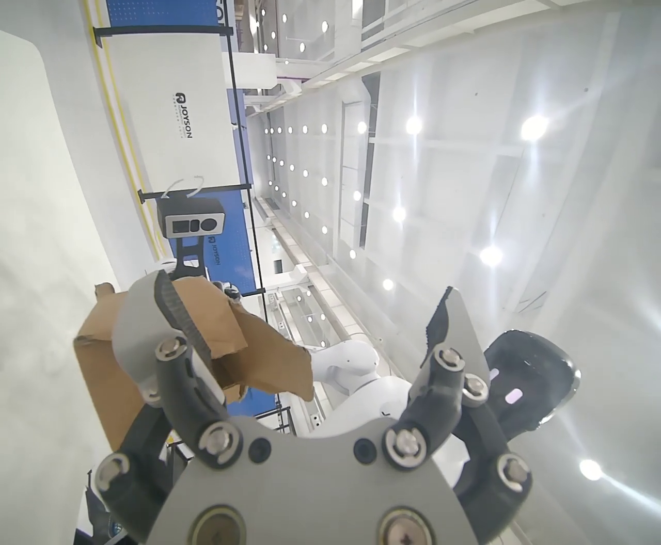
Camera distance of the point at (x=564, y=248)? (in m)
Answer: 3.04 meters.
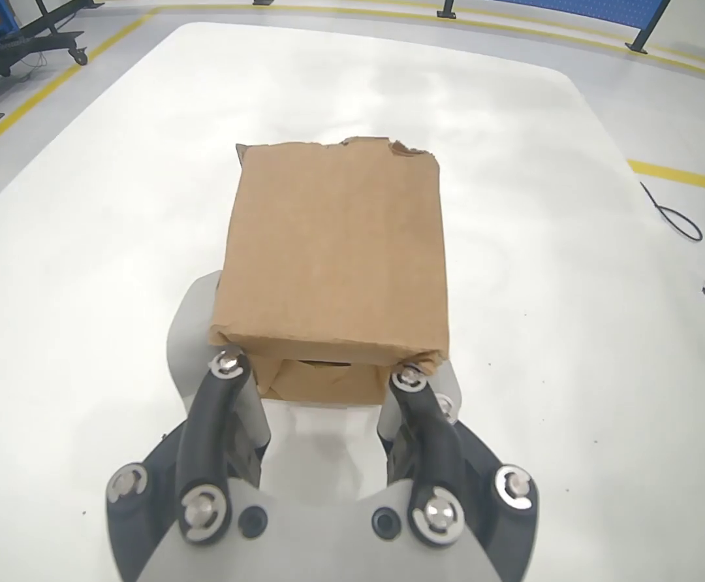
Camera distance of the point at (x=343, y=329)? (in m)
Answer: 0.09 meters.
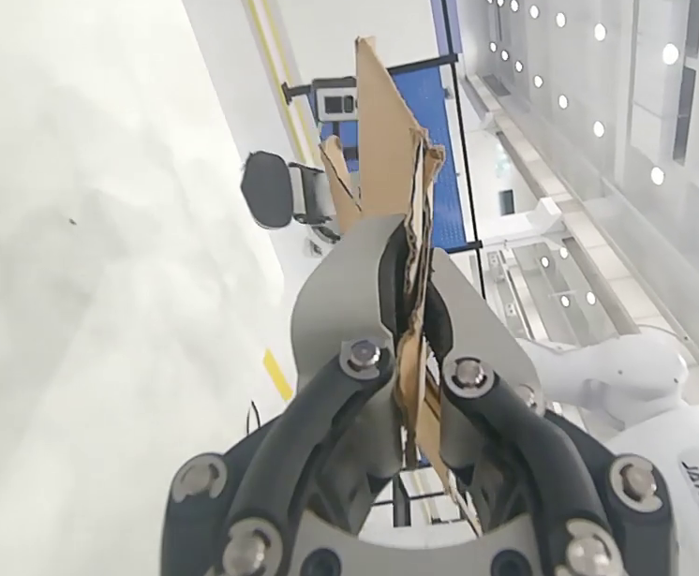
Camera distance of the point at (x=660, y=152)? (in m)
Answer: 4.93 meters.
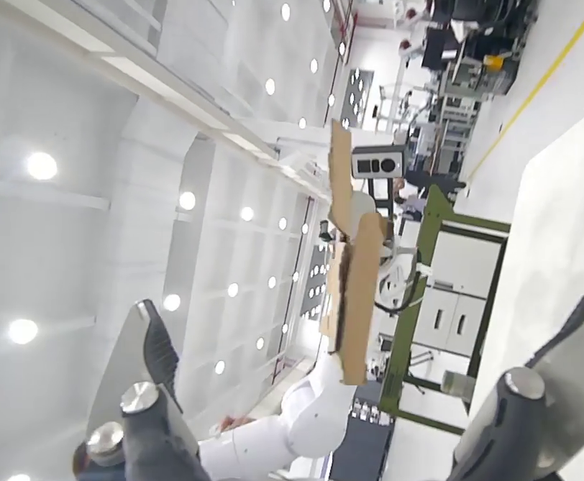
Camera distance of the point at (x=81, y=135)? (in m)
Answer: 3.93 meters.
